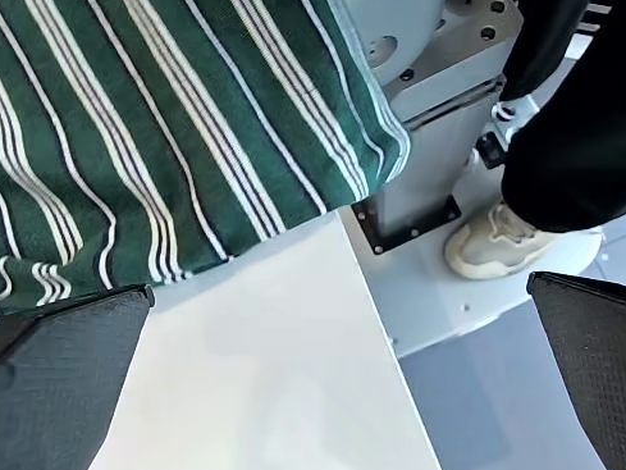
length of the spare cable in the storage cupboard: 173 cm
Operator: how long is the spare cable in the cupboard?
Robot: the spare cable is 173 cm long.
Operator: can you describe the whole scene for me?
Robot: a dark green cloth with white stripes is spread over part of a white surface, and dark gripper fingers poke in at the lower left and right. past the edge of the surface there's grey and white metal equipment with bolts. a person in dark clothing and a light-coloured shoe is at the upper right.
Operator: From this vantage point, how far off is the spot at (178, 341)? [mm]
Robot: 180 mm
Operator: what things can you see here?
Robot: a green striped cloth, a white tabletop, two dark gripper fingers, some metal hardware, and a person's shoe and dark clothing.
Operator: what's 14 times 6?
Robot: 14 times 6 is 84.
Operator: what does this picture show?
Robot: it's a close-up from a gripper's camera of a green cloth with white stripes lying on a white surface, with someone's foot nearby.
